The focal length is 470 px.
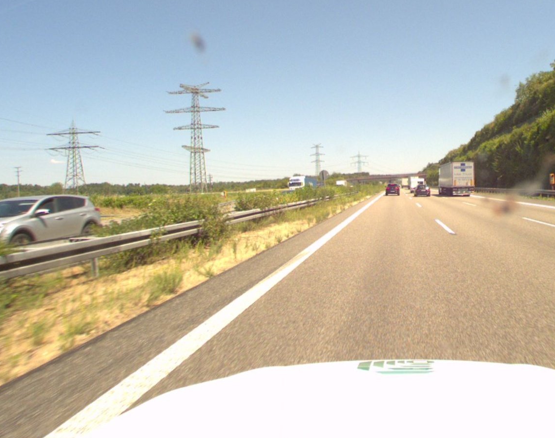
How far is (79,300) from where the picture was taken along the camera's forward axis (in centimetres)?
738

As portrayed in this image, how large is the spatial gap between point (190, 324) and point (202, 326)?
236 millimetres

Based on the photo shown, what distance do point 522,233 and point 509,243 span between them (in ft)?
7.28

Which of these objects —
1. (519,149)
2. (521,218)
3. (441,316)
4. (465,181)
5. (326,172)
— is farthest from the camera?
(519,149)

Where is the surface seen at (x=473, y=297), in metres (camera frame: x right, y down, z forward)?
(2.58, 1.04, 5.92)

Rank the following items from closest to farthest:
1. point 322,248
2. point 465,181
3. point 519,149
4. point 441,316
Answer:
point 441,316, point 322,248, point 465,181, point 519,149

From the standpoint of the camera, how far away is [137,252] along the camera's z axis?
9.66 metres

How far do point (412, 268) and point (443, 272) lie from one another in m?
0.69

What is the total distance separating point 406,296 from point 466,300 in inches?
31.5

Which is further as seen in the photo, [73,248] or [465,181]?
[465,181]

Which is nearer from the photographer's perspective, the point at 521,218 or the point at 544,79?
the point at 521,218

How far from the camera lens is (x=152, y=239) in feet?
32.4

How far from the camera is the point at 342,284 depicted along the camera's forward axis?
24.1 ft

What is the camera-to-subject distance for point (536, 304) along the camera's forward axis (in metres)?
5.33

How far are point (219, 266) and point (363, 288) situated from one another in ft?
11.5

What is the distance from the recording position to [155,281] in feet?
24.4

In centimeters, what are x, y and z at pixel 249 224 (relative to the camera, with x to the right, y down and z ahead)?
(-80, 14, 1676)

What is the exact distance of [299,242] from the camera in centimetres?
1321

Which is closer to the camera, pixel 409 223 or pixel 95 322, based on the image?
pixel 95 322

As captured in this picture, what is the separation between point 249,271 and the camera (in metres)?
8.92

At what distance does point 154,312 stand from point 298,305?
1722 mm

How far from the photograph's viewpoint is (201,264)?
8.76 m

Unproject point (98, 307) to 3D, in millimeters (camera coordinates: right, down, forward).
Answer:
(-2102, 1060, 6690)
